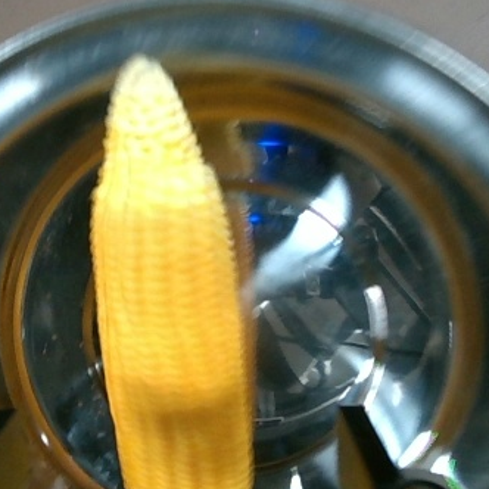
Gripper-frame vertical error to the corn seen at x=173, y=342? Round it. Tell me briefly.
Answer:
Move the gripper 2cm up.
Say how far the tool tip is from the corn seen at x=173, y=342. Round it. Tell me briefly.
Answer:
It's 2cm.
